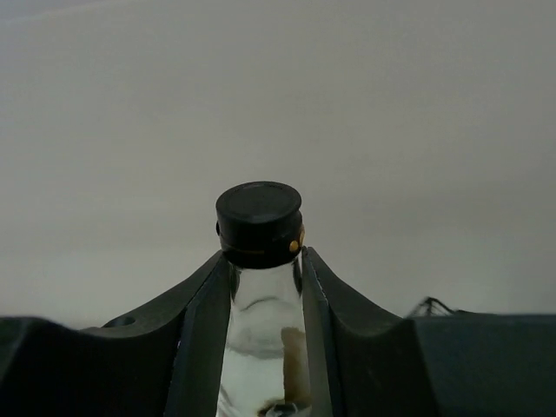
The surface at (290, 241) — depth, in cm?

12.8 cm

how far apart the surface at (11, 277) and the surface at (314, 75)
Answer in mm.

674 mm

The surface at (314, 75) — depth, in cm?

38.0 cm

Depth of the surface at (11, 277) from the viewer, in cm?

65.0 cm

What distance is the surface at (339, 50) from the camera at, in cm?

36.3 cm

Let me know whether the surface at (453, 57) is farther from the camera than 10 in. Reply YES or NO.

YES

